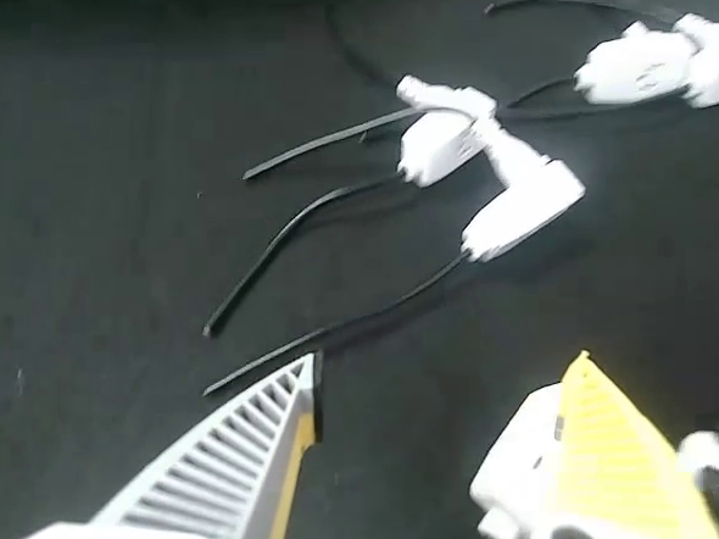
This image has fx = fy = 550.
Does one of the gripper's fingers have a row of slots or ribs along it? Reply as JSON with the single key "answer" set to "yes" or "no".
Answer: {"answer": "yes"}
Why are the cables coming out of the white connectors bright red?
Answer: They aren't red; they're black or dark grey.
Could you estimate how far the spot at x=519, y=454 is from the camera?
Answer: 189mm
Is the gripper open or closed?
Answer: The gripper is open.
